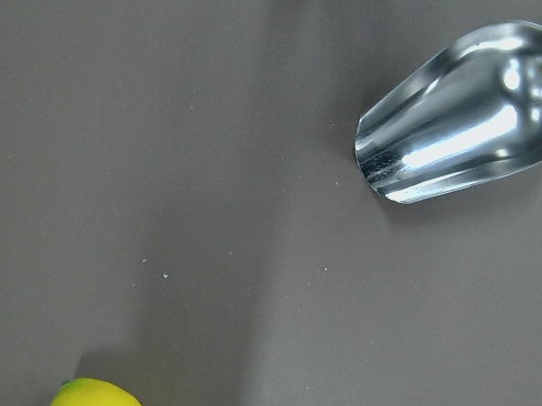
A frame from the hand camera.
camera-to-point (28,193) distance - 392 millimeters
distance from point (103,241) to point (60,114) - 102 millimeters
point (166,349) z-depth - 375 millimeters
